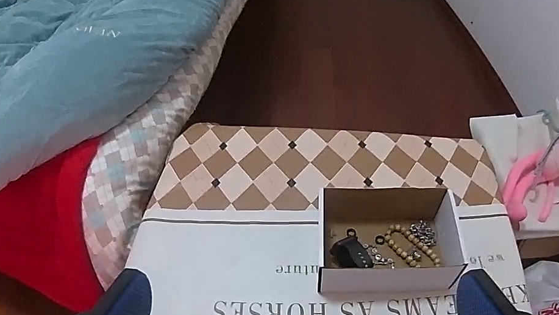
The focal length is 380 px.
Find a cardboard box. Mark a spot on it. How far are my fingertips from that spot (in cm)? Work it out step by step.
Where the fingertips would meet: at (300, 260), depth: about 13.1 cm
Cardboard box: at (367, 212), depth: about 52.2 cm
Ahead = object depth - fingertip depth = 52.2 - 13.1 = 39.1 cm
Right of the fingertips: about 9.5 cm
Down from the fingertips: about 3.5 cm
Straight-line distance = sqrt(ahead^2 + right^2 + down^2) = sqrt(39.1^2 + 9.5^2 + 3.5^2) = 40.4 cm
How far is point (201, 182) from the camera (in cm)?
59.1
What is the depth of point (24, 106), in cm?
48.1
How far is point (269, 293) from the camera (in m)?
0.462
